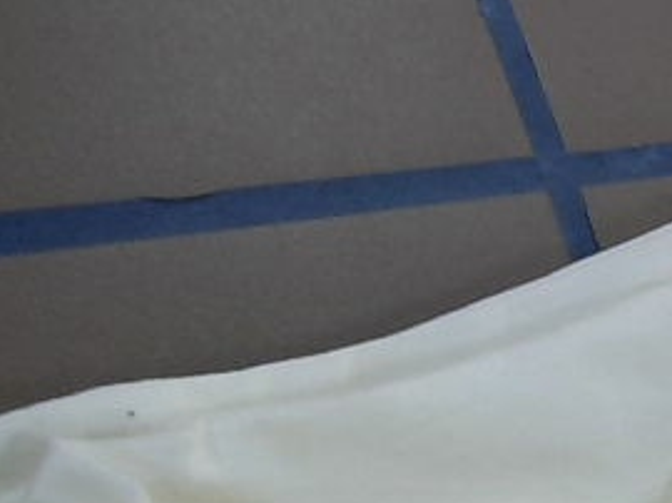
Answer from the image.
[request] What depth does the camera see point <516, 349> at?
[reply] 10 inches
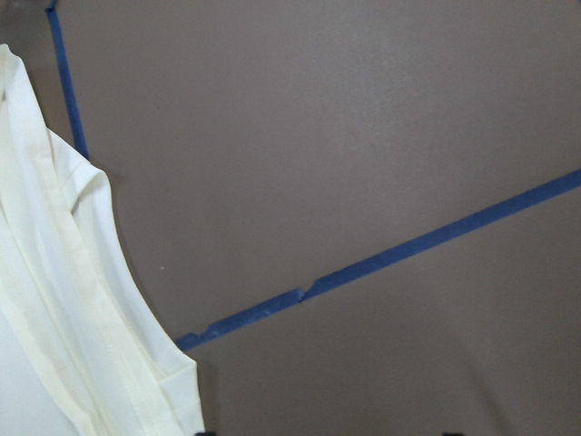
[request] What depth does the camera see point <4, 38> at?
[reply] 16 inches
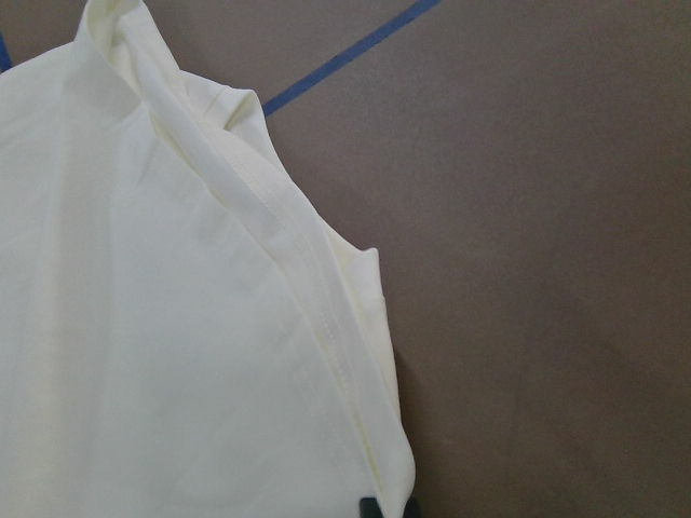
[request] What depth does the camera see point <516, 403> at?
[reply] 8 inches
